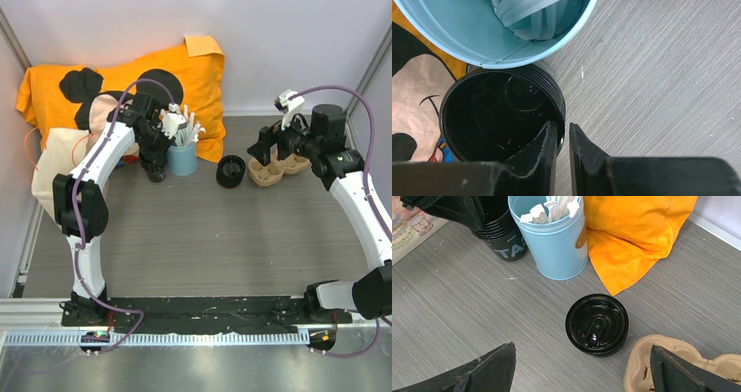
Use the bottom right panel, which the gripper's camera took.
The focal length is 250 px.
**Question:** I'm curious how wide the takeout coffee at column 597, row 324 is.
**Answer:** 90 mm.

